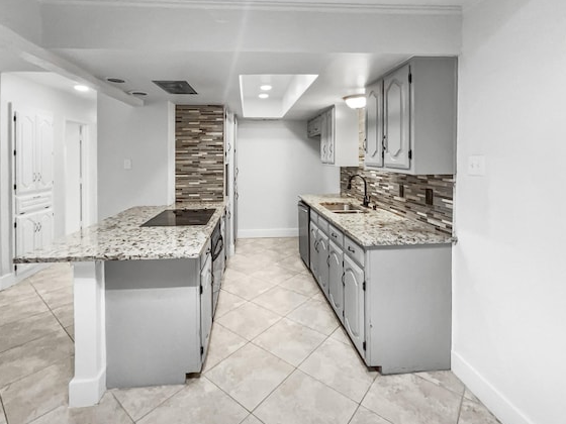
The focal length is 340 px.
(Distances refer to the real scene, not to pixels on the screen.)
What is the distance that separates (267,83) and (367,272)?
315 centimetres

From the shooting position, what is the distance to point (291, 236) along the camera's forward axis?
6.44 m

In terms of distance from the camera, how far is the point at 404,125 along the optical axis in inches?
92.9

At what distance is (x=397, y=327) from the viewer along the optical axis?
88.3 inches

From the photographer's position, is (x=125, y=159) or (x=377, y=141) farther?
(x=125, y=159)

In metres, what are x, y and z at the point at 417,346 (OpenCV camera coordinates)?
(0.88, 0.89, 2.27)

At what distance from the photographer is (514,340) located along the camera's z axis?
179 cm

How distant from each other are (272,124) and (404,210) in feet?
12.5

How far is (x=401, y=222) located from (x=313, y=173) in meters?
3.70

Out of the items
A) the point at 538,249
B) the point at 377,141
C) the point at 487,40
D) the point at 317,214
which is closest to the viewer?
the point at 538,249

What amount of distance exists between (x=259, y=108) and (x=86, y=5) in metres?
3.88

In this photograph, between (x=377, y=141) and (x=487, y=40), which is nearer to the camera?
(x=487, y=40)

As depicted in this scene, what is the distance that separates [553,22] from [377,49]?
2.81 ft

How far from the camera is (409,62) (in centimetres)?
227

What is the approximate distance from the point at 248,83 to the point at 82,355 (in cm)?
366

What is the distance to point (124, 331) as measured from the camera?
2018 millimetres

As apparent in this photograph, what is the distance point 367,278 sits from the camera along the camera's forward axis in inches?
87.1

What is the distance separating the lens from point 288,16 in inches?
81.6

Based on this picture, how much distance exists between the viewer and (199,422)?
1.78 meters

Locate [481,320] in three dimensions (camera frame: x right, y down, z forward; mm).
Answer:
(1155, 633, 2033)

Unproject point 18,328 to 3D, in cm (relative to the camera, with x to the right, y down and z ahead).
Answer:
(-223, 98, 278)

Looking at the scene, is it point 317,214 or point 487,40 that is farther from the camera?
point 317,214

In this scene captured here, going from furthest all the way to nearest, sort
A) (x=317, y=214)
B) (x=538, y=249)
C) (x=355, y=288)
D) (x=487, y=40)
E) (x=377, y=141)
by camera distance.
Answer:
(x=317, y=214) → (x=377, y=141) → (x=355, y=288) → (x=487, y=40) → (x=538, y=249)
